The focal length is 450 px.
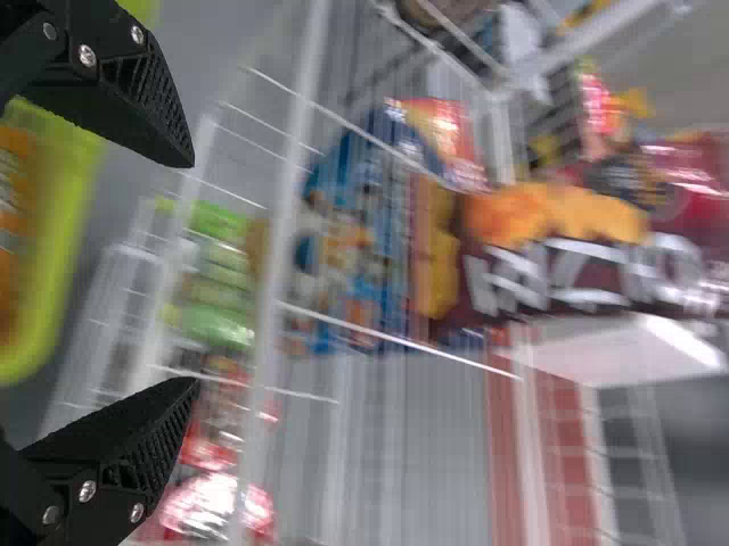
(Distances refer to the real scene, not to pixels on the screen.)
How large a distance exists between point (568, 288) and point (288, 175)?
20.5 cm

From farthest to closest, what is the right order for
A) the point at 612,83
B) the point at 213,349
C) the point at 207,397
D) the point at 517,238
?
the point at 612,83
the point at 213,349
the point at 207,397
the point at 517,238

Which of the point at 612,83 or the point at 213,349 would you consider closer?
the point at 213,349

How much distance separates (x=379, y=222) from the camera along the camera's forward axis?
45.9cm

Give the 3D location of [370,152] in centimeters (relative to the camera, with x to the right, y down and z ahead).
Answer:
(0.1, -12.4, 47.2)

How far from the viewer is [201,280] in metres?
0.75

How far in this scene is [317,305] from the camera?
1.531 ft

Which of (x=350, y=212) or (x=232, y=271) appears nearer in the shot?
(x=350, y=212)

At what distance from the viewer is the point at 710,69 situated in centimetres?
161.5

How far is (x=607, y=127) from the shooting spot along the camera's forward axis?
1.29 meters

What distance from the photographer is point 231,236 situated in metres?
0.79

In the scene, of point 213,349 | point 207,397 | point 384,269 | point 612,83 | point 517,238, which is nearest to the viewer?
point 517,238

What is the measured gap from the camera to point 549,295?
0.31 meters

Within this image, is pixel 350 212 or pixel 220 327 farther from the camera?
pixel 220 327

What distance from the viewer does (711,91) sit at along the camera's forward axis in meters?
1.66

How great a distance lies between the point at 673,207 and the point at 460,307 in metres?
0.17

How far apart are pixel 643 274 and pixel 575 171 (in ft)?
0.30

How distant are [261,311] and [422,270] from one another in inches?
5.78

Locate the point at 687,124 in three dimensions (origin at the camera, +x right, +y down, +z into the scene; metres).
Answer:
(1.269, -0.585, 1.775)

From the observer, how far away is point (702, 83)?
165.5 cm

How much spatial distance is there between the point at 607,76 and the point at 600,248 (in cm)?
183.4

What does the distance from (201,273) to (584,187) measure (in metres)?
0.61

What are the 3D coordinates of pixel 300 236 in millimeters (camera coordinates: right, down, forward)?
(-77, -38, 499)
